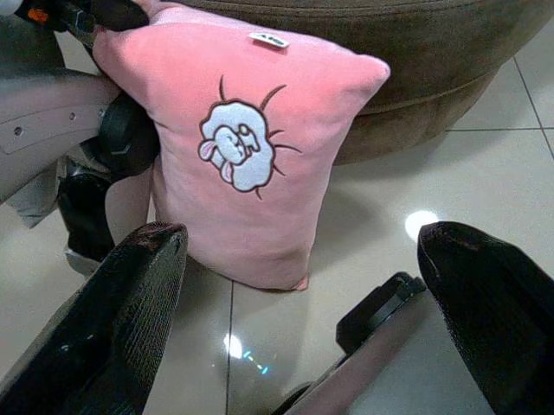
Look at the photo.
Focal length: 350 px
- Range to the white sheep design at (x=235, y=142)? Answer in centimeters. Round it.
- 29 centimeters.
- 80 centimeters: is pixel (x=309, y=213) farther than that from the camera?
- no
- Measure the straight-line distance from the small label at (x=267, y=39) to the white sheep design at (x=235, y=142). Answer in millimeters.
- Around 83 millimeters, point to point.
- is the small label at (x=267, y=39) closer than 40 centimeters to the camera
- yes
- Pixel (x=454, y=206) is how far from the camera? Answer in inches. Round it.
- 24 inches from the camera.
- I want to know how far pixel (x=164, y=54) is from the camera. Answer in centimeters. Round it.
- Pixel (x=164, y=54) sits about 28 centimeters away.
